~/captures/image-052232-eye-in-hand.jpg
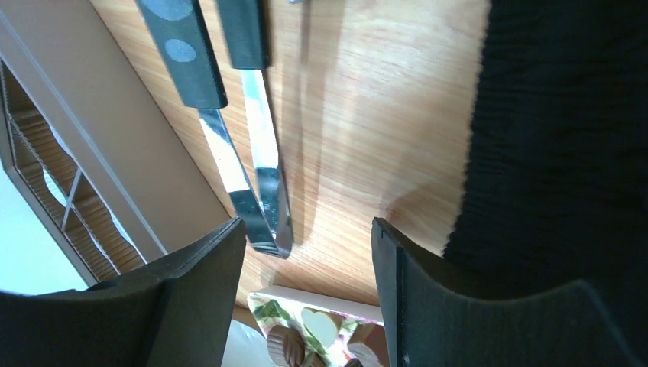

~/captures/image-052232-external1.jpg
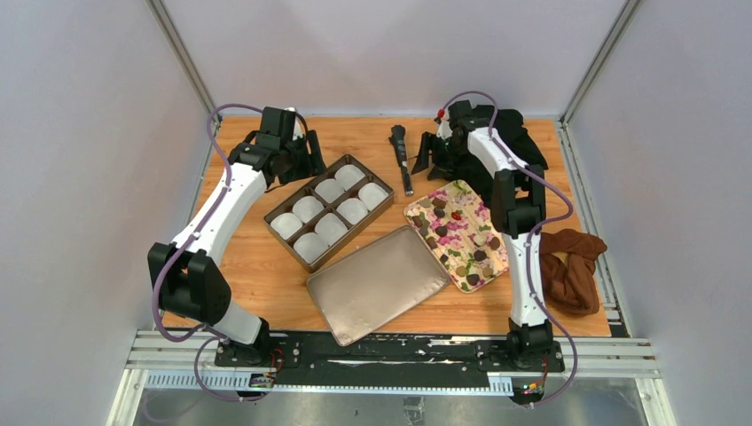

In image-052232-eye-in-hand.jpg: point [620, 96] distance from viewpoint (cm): 7
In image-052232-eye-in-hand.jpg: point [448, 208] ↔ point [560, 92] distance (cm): 6
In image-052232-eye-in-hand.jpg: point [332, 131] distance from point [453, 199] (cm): 6
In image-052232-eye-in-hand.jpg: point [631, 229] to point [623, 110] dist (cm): 3
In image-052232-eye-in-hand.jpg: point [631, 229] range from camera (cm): 8
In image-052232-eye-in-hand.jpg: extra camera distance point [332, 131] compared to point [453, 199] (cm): 2
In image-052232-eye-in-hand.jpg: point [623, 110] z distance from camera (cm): 7
